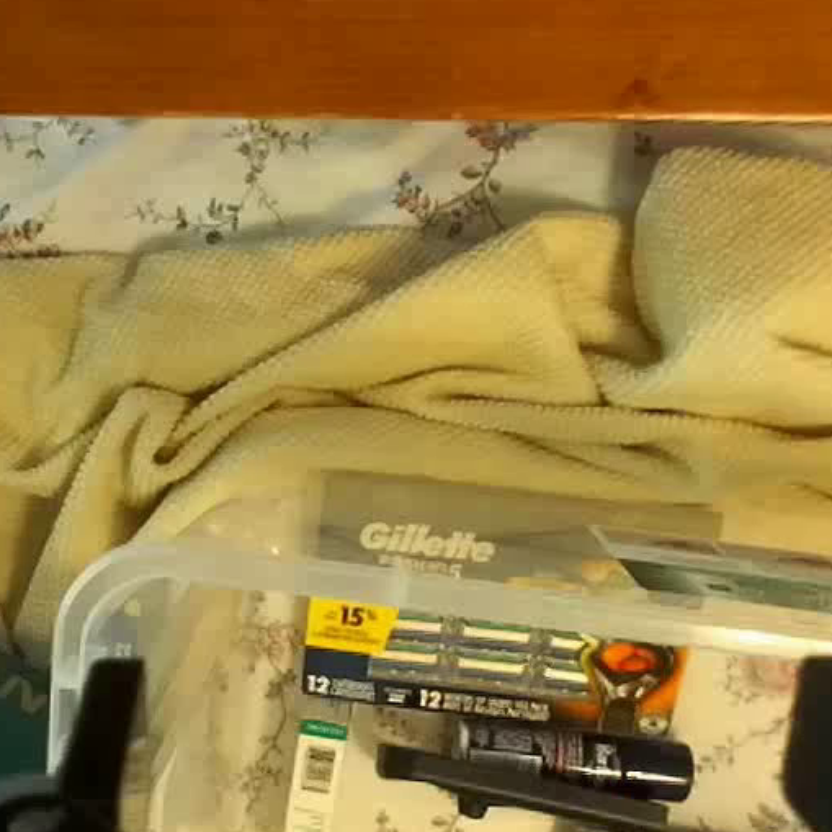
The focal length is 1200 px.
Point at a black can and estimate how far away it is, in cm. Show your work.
Location: (630, 765)
Endpoints: (455, 742), (693, 774)
Size in the image = sqrt((693 - 455)^2 + (774 - 742)^2) = 240 px
True size: about 12.9 cm
Distance = focal length * true size / size in the image = 1200 * 12.9 / 240 = 64.5 cm
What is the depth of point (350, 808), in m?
0.696
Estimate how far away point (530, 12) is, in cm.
48.9
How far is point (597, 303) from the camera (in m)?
0.562
